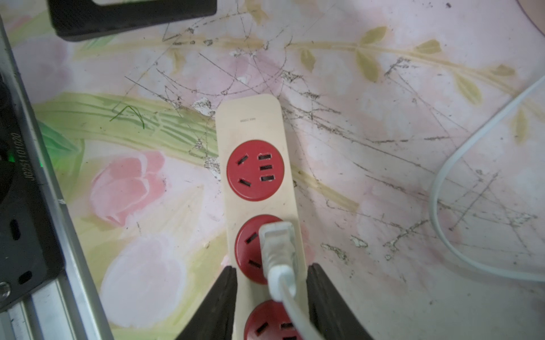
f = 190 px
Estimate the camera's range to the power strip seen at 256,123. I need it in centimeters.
12.7 centimetres
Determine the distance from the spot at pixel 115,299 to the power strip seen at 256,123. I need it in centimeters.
16.3 centimetres
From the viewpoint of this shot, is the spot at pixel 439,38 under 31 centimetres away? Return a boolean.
true
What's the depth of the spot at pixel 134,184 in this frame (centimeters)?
15.7 centimetres
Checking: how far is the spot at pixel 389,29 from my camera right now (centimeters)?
16.3 centimetres
